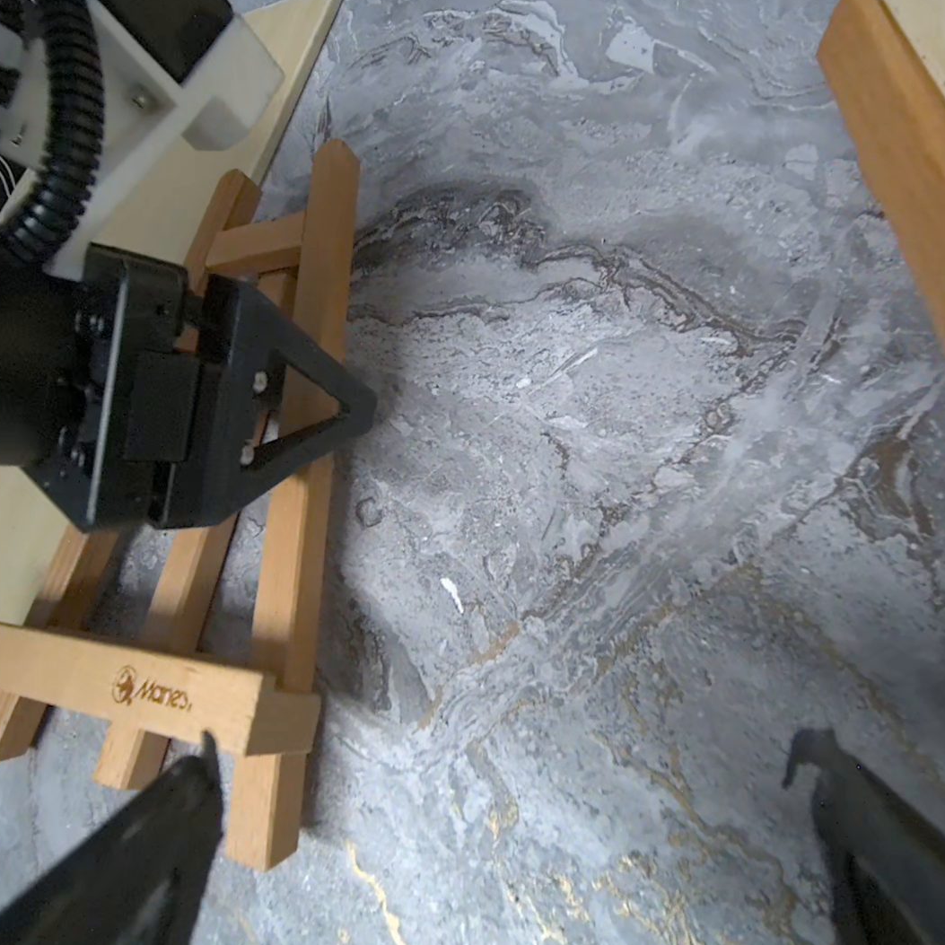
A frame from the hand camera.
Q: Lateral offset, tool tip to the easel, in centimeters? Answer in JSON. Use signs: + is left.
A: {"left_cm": 12}
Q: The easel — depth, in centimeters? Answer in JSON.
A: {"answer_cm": 19}
